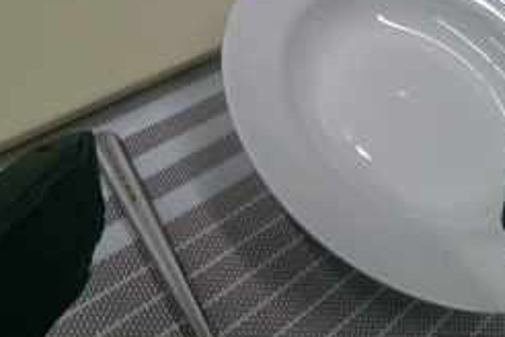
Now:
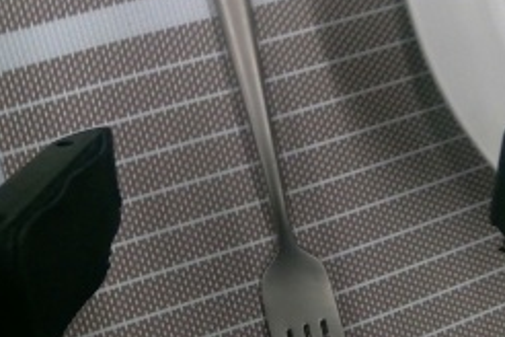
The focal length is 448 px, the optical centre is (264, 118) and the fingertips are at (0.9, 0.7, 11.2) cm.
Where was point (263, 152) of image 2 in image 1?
out of view
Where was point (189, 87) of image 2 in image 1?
[127, 303]
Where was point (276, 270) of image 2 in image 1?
out of view
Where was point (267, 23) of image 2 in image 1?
[178, 233]
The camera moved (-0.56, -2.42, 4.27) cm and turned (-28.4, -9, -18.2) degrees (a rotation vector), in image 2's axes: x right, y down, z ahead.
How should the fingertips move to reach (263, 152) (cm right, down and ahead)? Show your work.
Match in image 1: out of view, so can't triangulate
Depth by eye ~ 14.8 cm
Right of the camera = (x - centre x) * depth / focal length = (263 - 264) * 14.8 / 448 = 0.0 cm
Down from the camera = (y - centre y) * depth / focal length = (152 - 118) * 14.8 / 448 = 1.1 cm
From the fingertips = (right, down, depth) - fingertips = (0.0, 1.1, 14.8) - (0.9, 0.7, 11.2) = (-0.9, 0.4, 3.6) cm
Would the fingertips close on that exact spot? no
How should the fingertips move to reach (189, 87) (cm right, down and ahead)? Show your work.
Match in image 1: (127, 303)
Lens distortion: small
With the camera's turn undone = (127, 303) rotated by (28.4, 9, 18.2) degrees = (194, 36)
Shift in y = 36 - 87 = -51 px
Pixels from centre = 36 - 118 = -82 px
Depth = (focal length * move down - pixels from centre * move ahead) / shift = (448 * (-2.42) - (-82) * 4.27) / (-51) = (-1084.16 - (-350.14)) / (-51) = -734.02 / (-51) = 14.4 cm
Right of the camera = (x - centre x) * depth / focal length = (189 - 264) * 14.4 / 448 = -2.4 cm
Down from the camera = (y - centre y) * depth / focal length = (87 - 118) * 14.4 / 448 = -1.0 cm
From the fingertips = (right, down, depth) - fingertips = (-2.4, -1.0, 14.4) - (0.9, 0.7, 11.2) = (-3.3, -1.7, 3.2) cm
Would the fingertips close on that exact spot? no
